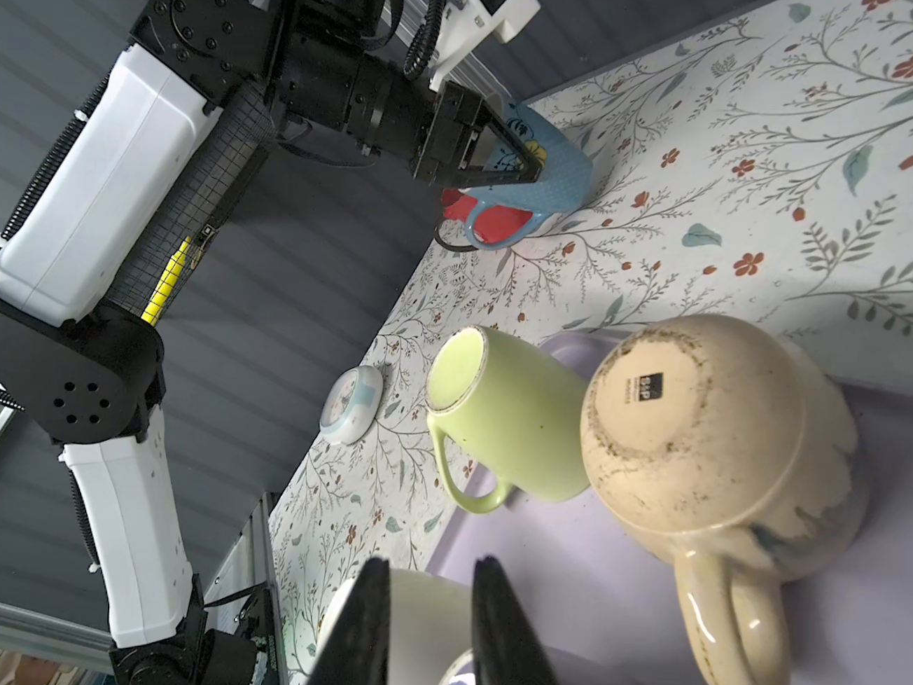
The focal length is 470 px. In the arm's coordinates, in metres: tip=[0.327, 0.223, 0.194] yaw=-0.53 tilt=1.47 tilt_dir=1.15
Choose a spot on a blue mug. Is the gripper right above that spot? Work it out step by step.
Blue mug: at (566, 177)
Going straight down, the gripper lands: below the picture
Error right in the picture ≈ 0.045 m
Error up in the picture ≈ 0.352 m
Picture right, in the arm's axes = (cos(yaw), sin(yaw)) = (cos(-0.53), sin(-0.53)) = (0.863, -0.506)
Picture up, in the arm's axes = (-sin(yaw), cos(yaw)) = (0.506, 0.863)
Move = error right × picture right + error up × picture up = 0.045 × (0.863, -0.506) + 0.352 × (0.506, 0.863) = (0.217, 0.281) m
Goal = tip + move = (0.327, 0.223) + (0.217, 0.281) = (0.544, 0.504) m
Distance to move = √(0.217² + 0.281²) = 0.355 m
Lined up (within 0.02 m)? 0.355 ≥ 0.02, so no
